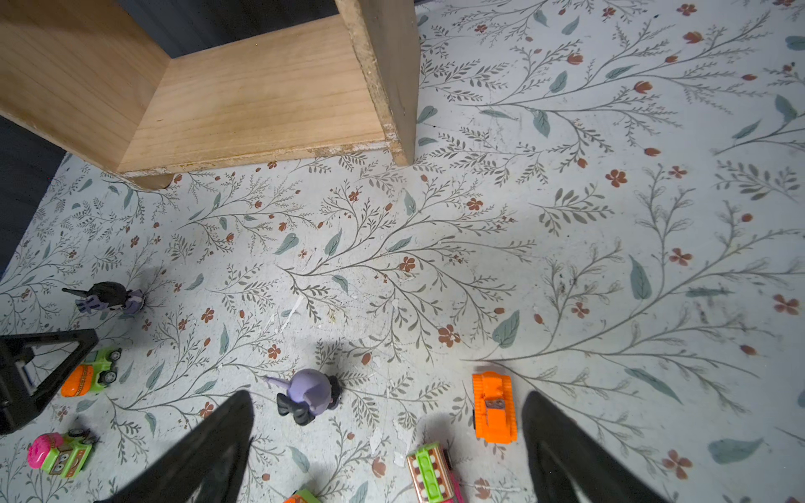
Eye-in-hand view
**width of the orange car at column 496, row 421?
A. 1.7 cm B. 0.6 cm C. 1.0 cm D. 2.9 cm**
D.

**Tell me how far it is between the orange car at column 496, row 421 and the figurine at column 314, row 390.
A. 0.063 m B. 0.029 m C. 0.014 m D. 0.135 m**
D.

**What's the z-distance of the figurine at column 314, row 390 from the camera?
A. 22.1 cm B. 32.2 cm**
A.

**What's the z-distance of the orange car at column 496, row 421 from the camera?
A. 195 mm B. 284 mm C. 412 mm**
A.

